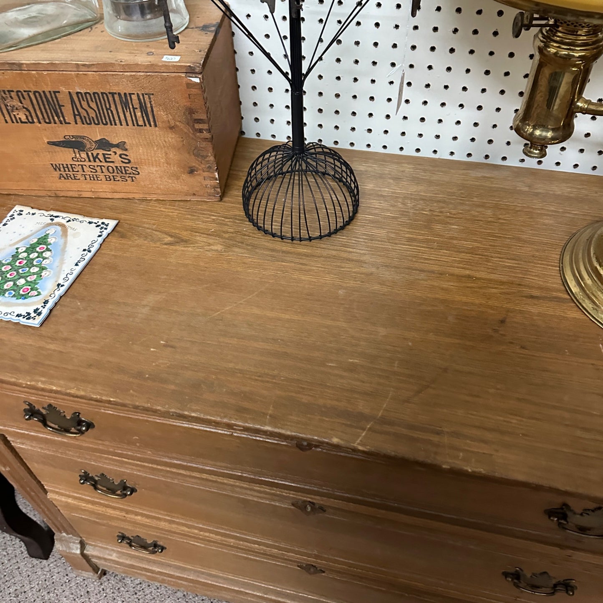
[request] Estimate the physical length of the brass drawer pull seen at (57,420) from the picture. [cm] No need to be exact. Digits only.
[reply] 9
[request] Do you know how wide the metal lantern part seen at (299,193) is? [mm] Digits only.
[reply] 163
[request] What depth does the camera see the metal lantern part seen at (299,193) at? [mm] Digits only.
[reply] 1137
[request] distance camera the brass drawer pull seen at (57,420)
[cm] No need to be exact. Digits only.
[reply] 104
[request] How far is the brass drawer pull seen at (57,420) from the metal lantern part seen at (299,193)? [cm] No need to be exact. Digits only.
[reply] 45
